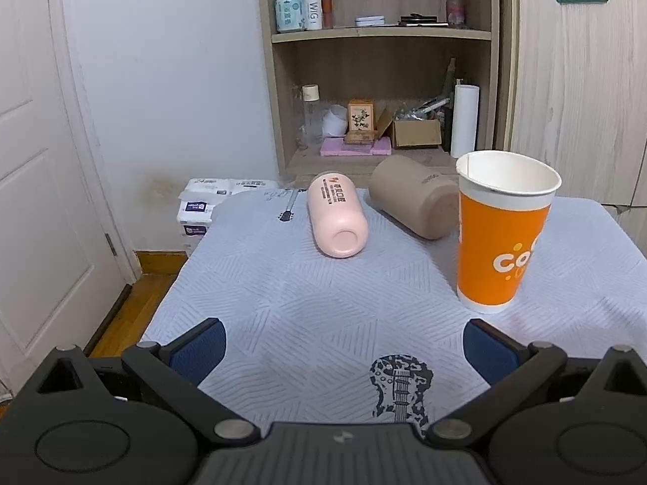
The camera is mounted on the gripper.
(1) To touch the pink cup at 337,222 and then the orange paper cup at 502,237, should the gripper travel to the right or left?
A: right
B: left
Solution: A
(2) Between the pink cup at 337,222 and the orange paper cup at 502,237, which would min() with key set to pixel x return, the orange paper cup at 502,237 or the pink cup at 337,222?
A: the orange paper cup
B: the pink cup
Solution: B
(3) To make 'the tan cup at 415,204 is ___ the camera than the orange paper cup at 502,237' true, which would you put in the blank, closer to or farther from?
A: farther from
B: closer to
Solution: A
